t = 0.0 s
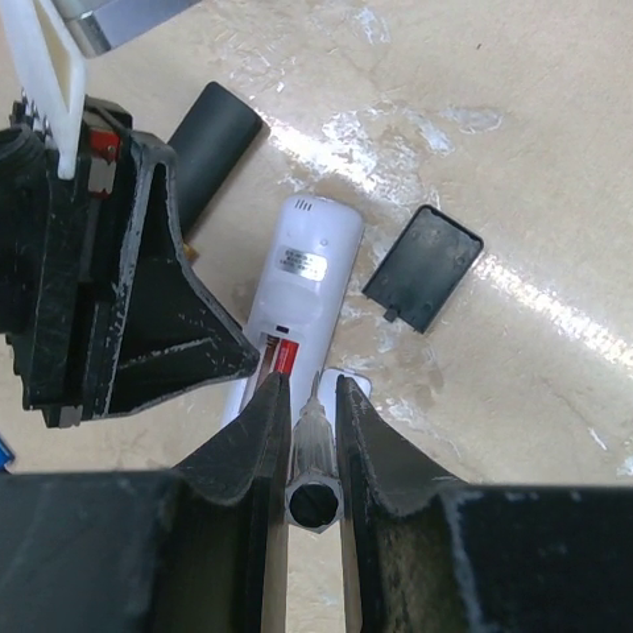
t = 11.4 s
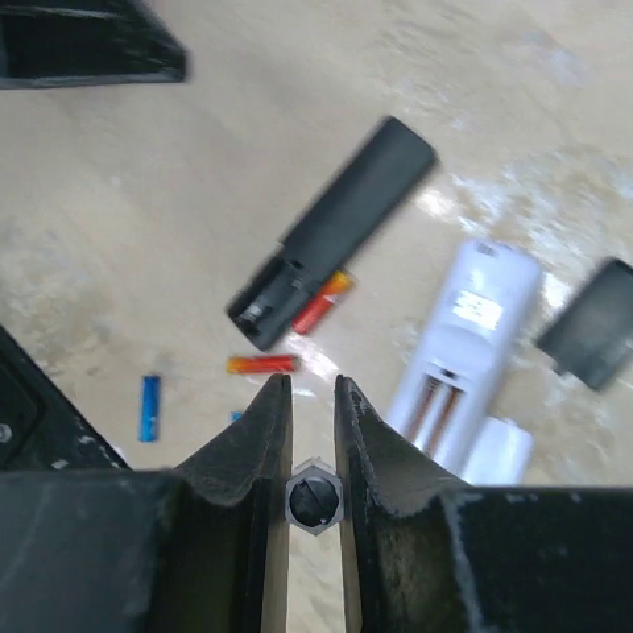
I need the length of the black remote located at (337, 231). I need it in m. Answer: It measures roughly 0.148 m.
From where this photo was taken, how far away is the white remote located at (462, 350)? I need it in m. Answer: It's about 0.256 m away.
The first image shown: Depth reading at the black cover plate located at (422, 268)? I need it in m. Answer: Around 0.265 m.
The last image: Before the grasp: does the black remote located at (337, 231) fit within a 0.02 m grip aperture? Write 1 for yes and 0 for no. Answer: 0
